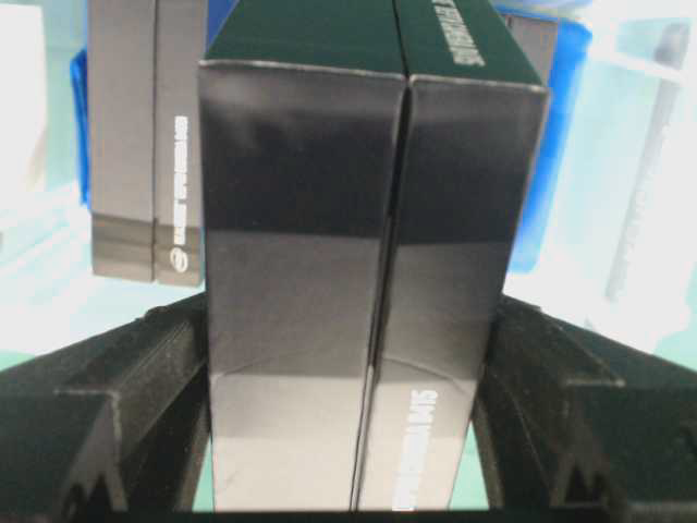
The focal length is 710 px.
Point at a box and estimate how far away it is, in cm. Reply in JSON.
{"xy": [301, 98], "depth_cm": 9.6}
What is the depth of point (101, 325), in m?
0.340
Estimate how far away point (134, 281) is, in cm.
35.9
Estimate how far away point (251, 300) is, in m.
0.118
